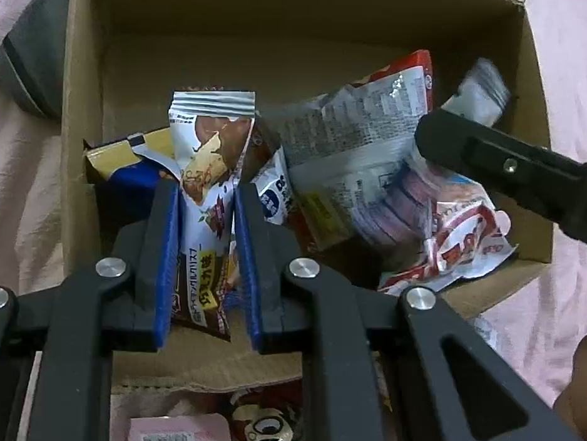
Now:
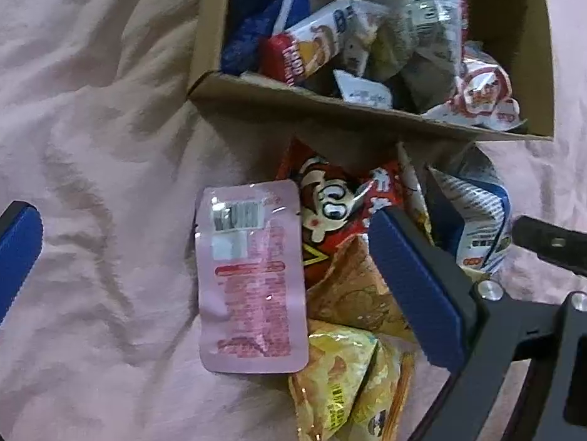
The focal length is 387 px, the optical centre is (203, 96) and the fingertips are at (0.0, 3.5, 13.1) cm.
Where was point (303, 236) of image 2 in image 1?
out of view
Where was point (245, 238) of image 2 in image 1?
out of view
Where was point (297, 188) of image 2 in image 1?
[227, 422]
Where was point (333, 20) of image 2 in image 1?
[259, 206]
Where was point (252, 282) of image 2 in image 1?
out of view
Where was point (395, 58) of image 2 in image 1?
[345, 228]
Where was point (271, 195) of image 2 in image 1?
[200, 428]
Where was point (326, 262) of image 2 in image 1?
out of view
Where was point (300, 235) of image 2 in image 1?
out of view
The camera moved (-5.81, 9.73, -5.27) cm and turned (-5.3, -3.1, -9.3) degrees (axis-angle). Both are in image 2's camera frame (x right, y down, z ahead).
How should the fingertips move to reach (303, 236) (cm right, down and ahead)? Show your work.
In image 1: out of view, so can't triangulate
Estimated depth ~ 19.1 cm
Right of the camera ~ 5.3 cm
Down from the camera ~ 7.4 cm
Offset = (right, down, depth) - fingertips = (5.3, 7.4, 19.1) - (0.0, 3.5, 13.1) = (5.3, 3.9, 6.0) cm
Would the fingertips close on that exact spot? no
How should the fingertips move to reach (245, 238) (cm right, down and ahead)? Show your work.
In image 1: out of view, so can't triangulate
Estimated depth ~ 19.8 cm
Right of the camera ~ 2.2 cm
Down from the camera ~ 7.7 cm
Offset = (right, down, depth) - fingertips = (2.2, 7.7, 19.8) - (0.0, 3.5, 13.1) = (2.2, 4.2, 6.7) cm
Would the fingertips close on that exact spot? no
